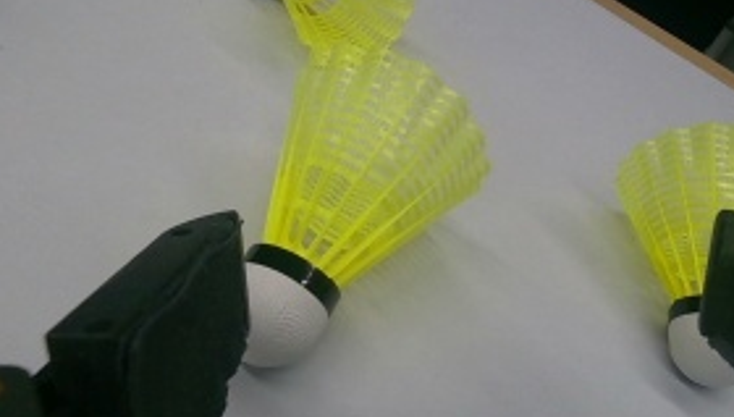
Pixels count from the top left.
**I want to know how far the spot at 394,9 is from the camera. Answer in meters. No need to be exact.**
Roughly 0.26 meters.

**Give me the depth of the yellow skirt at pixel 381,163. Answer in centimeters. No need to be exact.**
Roughly 14 centimeters.

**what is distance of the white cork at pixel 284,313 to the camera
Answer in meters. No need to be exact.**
Roughly 0.13 meters.

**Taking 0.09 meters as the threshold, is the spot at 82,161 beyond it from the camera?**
Yes.

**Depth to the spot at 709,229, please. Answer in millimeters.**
Roughly 175 millimeters.

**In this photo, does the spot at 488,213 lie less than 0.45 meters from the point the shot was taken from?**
Yes.

